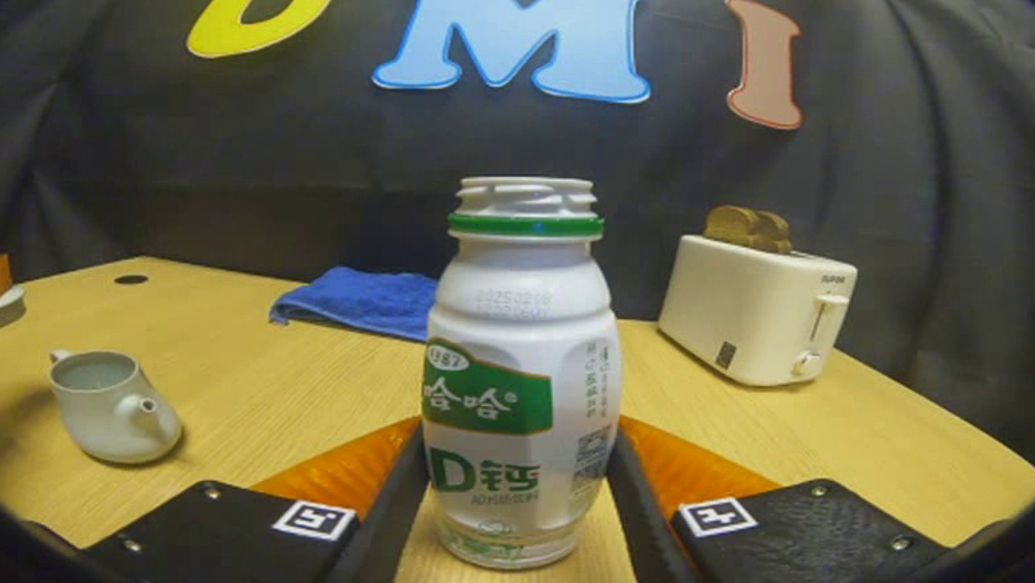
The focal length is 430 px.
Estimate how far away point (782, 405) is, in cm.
33.3
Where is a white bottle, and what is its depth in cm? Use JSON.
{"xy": [525, 351], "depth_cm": 9.7}
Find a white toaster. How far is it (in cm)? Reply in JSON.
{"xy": [757, 304], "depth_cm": 36.5}
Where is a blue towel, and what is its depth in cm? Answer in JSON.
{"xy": [370, 300], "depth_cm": 46.7}
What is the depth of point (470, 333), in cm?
10.0
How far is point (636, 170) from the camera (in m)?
0.54
